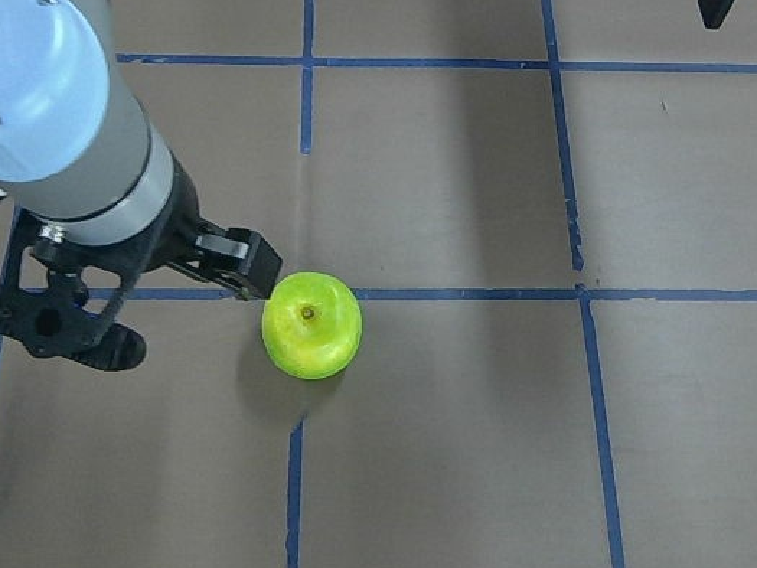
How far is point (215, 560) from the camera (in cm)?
74.4
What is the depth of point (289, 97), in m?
0.950
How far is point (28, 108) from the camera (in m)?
0.390
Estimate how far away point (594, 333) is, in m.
0.847
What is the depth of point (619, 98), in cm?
96.6
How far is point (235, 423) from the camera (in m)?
0.800
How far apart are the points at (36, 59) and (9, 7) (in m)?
0.028
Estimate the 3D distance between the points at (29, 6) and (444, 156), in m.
0.566
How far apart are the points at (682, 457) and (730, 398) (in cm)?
6.9
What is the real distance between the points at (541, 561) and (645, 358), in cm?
18.7
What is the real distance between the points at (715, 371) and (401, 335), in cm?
26.3
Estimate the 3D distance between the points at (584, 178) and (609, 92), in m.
0.103
